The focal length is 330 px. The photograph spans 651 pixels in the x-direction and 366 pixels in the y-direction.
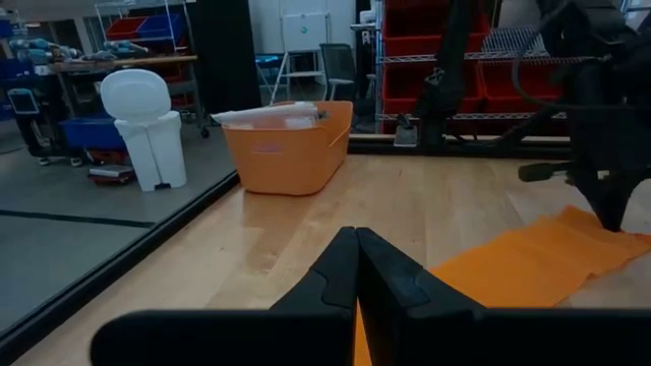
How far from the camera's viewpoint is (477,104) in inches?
74.33

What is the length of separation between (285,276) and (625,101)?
43.0 centimetres

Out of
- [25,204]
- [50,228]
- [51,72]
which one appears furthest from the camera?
[51,72]

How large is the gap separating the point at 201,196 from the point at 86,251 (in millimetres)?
1697

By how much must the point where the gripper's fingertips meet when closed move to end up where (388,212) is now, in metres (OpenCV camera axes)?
(0.080, 0.022, 0.383)

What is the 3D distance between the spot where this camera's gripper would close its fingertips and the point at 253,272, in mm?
298

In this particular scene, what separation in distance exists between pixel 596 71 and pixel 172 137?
2.597m

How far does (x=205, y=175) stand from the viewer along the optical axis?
2.801 metres

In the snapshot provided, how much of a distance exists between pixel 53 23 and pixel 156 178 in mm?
3084

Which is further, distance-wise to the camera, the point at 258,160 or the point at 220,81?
the point at 220,81

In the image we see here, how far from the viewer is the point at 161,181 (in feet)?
8.520

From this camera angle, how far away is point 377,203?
523mm

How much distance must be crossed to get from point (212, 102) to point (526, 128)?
3.810 m

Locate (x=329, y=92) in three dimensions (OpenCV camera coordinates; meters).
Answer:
(0.013, -0.892, 3.134)

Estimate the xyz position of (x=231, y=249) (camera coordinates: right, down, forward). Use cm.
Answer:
(-12.5, 8.3, 42.6)

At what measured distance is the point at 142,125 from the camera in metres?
2.302

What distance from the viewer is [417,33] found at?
1.915 meters

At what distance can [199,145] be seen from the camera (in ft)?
11.948

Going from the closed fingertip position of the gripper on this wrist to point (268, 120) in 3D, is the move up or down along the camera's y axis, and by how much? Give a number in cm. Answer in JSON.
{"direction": "up", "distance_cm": 12.1}

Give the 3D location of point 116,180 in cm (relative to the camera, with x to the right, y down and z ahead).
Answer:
(-172.8, -4.3, 267.3)

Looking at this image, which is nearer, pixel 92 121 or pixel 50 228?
pixel 50 228

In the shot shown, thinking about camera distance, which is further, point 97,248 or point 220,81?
point 220,81

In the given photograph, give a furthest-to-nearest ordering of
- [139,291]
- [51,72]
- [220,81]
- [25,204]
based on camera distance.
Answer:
[220,81] > [51,72] > [25,204] > [139,291]

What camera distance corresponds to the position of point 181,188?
2.563 metres

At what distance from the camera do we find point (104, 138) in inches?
100.45

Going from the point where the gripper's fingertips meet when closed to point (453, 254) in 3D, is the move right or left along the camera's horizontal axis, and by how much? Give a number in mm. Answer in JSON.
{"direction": "right", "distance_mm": 139}

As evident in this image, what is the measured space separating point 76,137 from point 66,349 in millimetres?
3001
